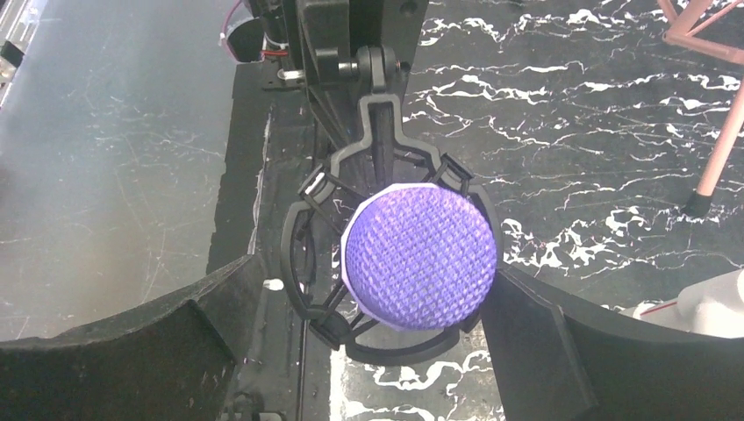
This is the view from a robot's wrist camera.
1. what depth is the purple microphone at
Estimated at 10.4 cm.
2. Which direction, left or right, aligns the end effector with the black round-based microphone stand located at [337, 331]?
Left, as far as I can tell.
3. How far left or right should I steer the arm to line up with the purple microphone?
It comes to 1.4 cm to the right.
